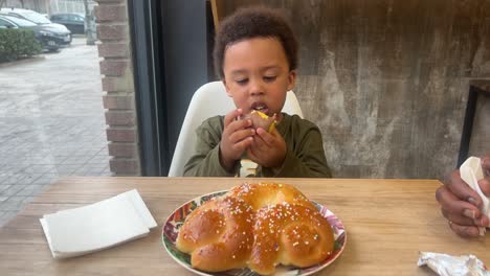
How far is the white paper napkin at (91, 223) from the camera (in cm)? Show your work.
Edge pixels: (47, 241), (150, 211)
Real span ≈ 19.2 cm
Span in pixels = √((150 − 47)² + (241 − 211)²) = 107 px
Focal length ≈ 410 px
Depth = focal length × real span ÷ span in pixels = 410 × 19.2 ÷ 107 = 73.6 cm
